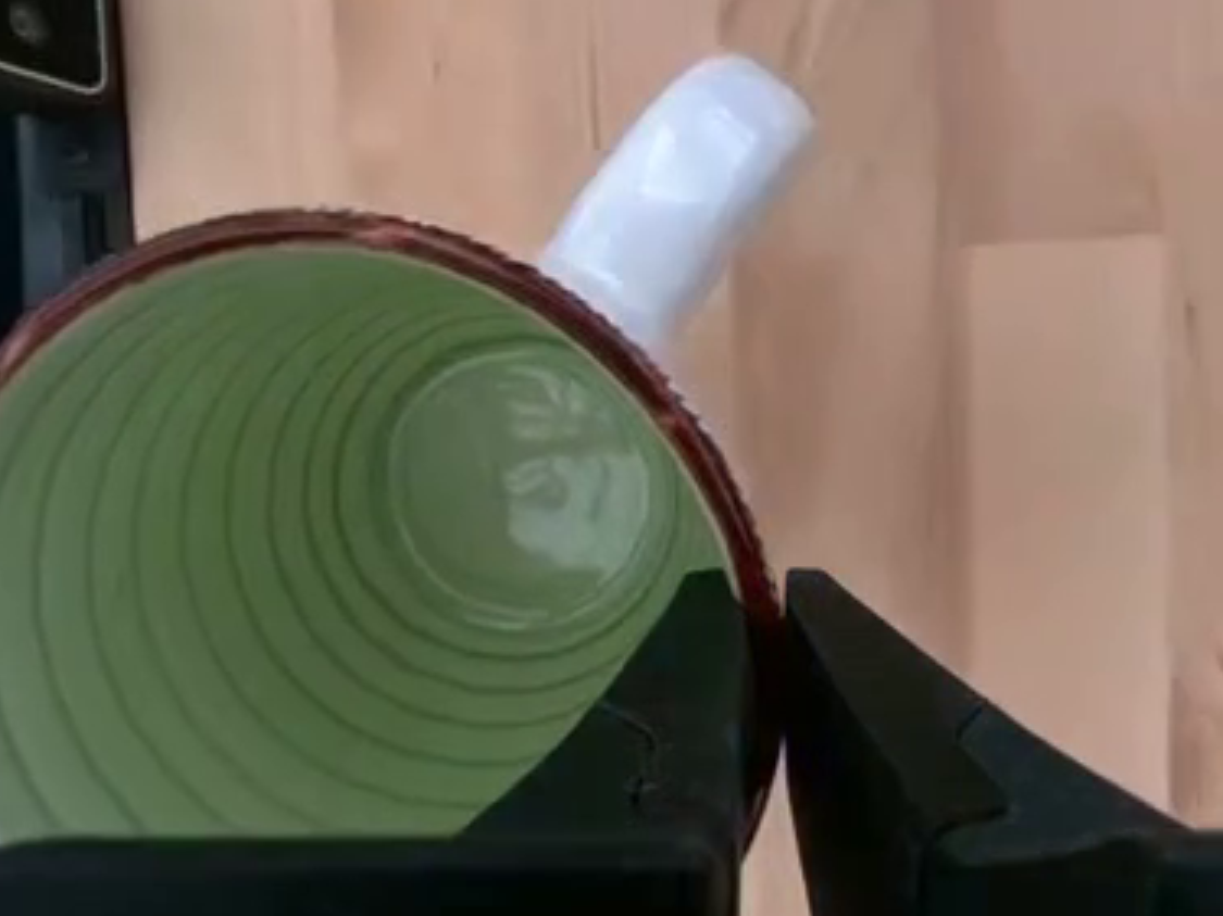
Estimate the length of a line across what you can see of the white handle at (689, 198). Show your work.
Real size ≈ 1.8 cm
Edge pixels: (615, 146), (741, 234)
Size in the image = √((741 − 615)² + (234 − 146)²) = 154 px
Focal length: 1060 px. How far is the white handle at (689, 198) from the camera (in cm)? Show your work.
Depth = focal length × real size ÷ size in the image = 1060 × 1.8 ÷ 154 = 12.4 cm
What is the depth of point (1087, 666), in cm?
23.2
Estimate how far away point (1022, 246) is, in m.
0.229
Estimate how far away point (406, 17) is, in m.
0.250
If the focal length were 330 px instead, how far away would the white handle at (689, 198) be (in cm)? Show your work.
Depth = focal length × real size ÷ size in the image = 330 × 1.8 ÷ 154 = 3.9 cm
